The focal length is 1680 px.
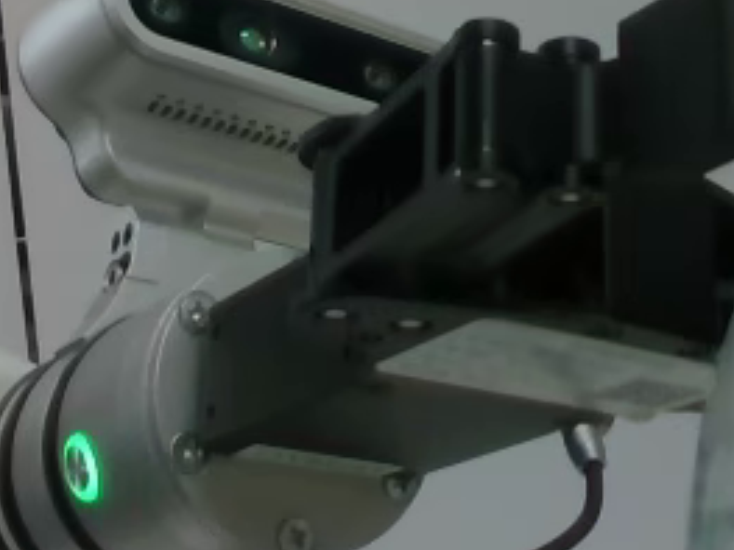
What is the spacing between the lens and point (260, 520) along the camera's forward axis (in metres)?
0.283

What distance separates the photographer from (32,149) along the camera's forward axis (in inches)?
29.19

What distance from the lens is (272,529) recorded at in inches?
11.17

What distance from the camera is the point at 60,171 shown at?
0.741m

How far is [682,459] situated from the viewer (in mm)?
823

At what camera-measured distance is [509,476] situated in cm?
80.1

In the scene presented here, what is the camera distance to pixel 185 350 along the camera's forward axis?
0.937 ft
